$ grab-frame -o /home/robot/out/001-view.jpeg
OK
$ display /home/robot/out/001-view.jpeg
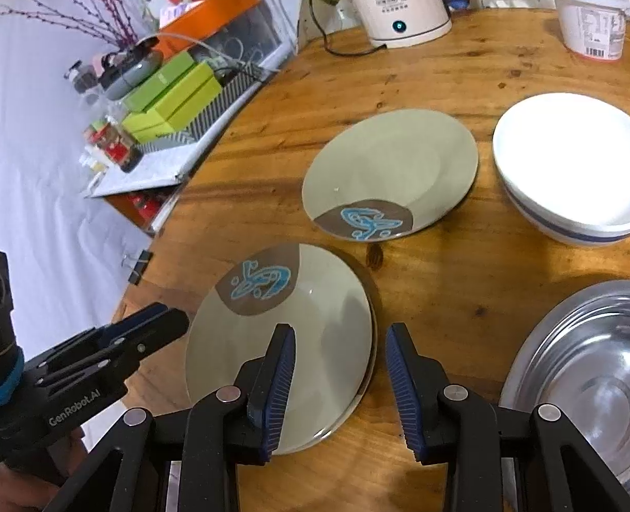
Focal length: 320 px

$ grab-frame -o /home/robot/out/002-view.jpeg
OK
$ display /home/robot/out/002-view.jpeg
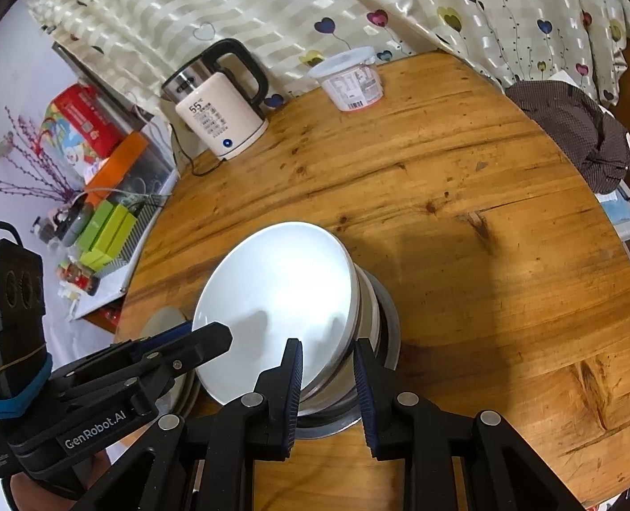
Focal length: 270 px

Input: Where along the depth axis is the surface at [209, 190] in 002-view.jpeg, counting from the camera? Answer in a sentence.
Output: The camera is separated from the surface at [209, 190] in 002-view.jpeg by 20.4 in.
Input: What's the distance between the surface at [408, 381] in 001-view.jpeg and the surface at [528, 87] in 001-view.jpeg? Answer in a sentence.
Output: The Euclidean distance from the surface at [408, 381] in 001-view.jpeg to the surface at [528, 87] in 001-view.jpeg measures 12.8 in.
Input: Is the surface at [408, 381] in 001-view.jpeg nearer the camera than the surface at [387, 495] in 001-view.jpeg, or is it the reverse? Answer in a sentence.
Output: Weighing the surface at [408, 381] in 001-view.jpeg against the surface at [387, 495] in 001-view.jpeg for camera distance, the nearer is the surface at [408, 381] in 001-view.jpeg.
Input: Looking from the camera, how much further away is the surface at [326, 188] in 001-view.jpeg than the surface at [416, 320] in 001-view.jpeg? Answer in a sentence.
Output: The extra depth of the surface at [326, 188] in 001-view.jpeg over the surface at [416, 320] in 001-view.jpeg is 3.2 in.
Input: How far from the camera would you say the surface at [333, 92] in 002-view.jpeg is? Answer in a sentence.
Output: The distance from the camera to the surface at [333, 92] in 002-view.jpeg is 15.4 in.
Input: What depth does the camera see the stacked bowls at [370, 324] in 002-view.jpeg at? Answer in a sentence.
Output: In camera coordinates, the stacked bowls at [370, 324] in 002-view.jpeg has a depth of 5.4 in.
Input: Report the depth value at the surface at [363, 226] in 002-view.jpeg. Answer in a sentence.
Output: As far as I can tell, the surface at [363, 226] in 002-view.jpeg is 10.4 in from the camera.
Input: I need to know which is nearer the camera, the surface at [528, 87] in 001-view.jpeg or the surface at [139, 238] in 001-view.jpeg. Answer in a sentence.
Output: Measured from the camera, the closer of the surface at [528, 87] in 001-view.jpeg and the surface at [139, 238] in 001-view.jpeg is the surface at [528, 87] in 001-view.jpeg.
